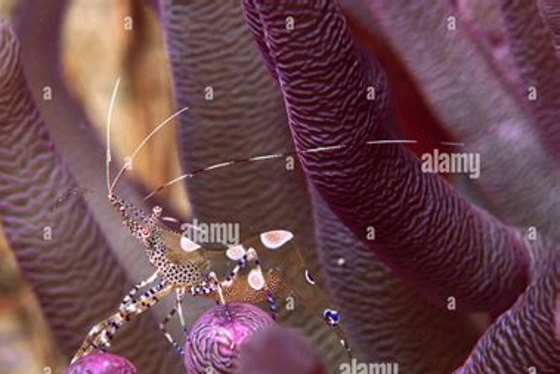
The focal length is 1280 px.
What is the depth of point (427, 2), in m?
0.101
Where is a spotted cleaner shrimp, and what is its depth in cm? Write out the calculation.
Location: (204, 262)
Endpoints: (62, 197), (328, 297)
Span in the image = √((328 − 62)² + (297 − 197)²) = 284 px
Actual span ≈ 2.2 cm
Distance = focal length × actual span ÷ span in the image = 1280 × 2.2 ÷ 284 = 9.9 cm
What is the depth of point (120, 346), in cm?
9.8
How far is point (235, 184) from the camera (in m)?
0.103
